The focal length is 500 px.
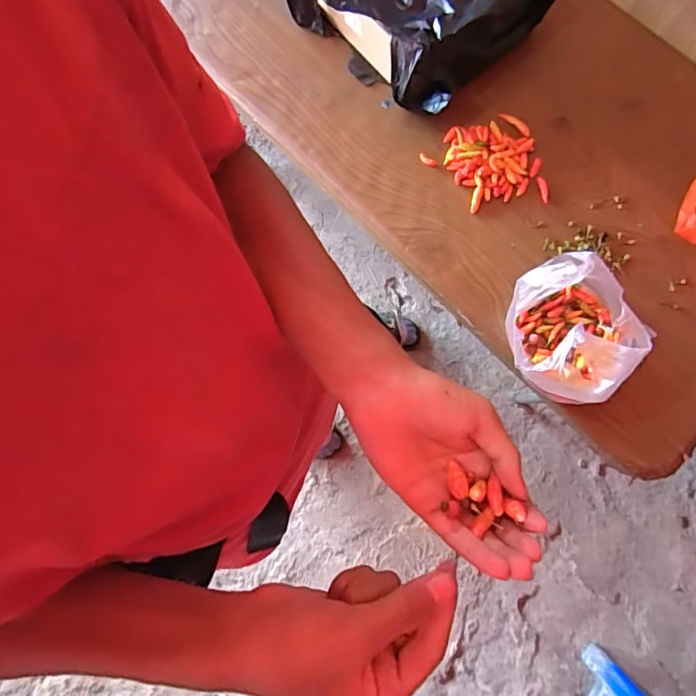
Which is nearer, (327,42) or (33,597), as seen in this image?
(33,597)

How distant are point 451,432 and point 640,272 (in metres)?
0.557

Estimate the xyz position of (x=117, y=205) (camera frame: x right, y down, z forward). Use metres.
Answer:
(-0.095, -0.061, 0.208)

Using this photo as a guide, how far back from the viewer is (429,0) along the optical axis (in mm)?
662

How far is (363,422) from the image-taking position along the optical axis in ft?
1.069

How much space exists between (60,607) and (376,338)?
0.803ft

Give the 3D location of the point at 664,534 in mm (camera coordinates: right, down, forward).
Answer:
(819, 464, 1334)

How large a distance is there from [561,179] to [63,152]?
2.400 ft

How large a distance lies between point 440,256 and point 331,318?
17.14 inches

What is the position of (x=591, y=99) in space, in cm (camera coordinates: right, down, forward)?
(39.8, -40.5, 73.7)

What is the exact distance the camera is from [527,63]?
751mm

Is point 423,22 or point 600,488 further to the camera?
point 600,488

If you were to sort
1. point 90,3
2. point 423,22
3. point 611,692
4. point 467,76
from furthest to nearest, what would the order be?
point 611,692 > point 467,76 > point 423,22 > point 90,3

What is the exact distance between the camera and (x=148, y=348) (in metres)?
0.251

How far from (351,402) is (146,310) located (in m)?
0.140

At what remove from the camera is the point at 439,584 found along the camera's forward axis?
0.304 m

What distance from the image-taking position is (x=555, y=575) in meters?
1.343

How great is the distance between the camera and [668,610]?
1.325m

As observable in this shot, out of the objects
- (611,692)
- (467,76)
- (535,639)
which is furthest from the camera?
(535,639)

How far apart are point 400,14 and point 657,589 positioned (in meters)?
1.453

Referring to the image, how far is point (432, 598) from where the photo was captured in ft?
0.980

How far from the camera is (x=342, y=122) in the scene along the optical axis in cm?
76.5
